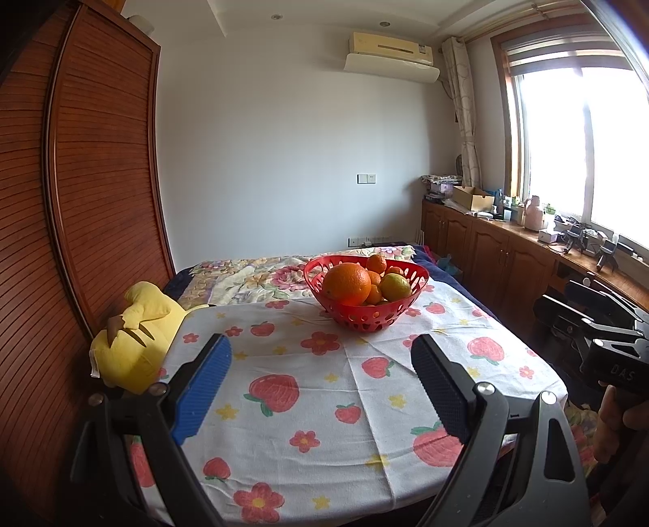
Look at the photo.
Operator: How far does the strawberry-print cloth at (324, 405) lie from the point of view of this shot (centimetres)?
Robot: 30.5 centimetres
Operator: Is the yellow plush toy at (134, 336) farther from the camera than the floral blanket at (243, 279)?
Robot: nope
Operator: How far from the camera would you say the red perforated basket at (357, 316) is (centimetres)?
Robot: 40.2 centimetres
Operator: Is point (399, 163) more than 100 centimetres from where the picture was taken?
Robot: yep
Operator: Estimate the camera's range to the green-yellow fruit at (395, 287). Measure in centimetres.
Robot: 44.5 centimetres
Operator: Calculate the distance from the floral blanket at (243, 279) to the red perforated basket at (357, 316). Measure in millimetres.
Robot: 998 millimetres
